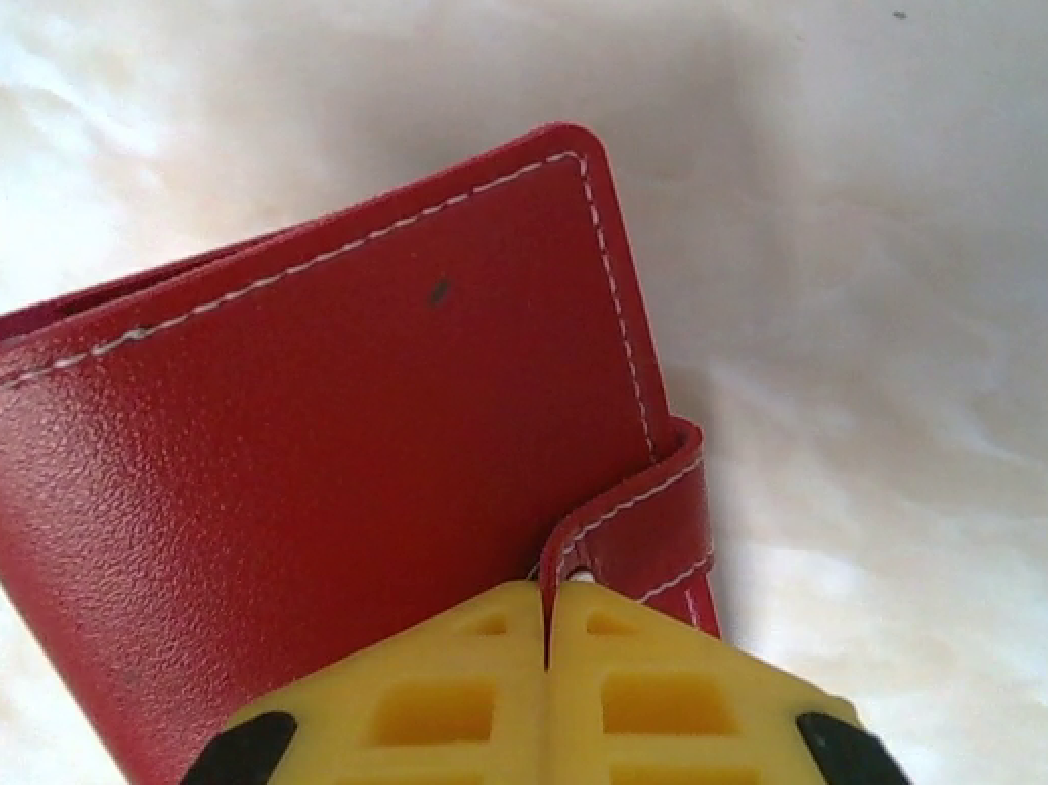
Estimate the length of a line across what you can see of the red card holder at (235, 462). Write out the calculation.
Actual span: about 7.5 cm
Edge pixels: (8, 593), (658, 370)
Apparent span = sqrt((658 - 8)^2 + (593 - 370)^2) = 687 px
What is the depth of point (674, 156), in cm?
12.2
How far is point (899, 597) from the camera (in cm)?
13.0
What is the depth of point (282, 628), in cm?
8.5
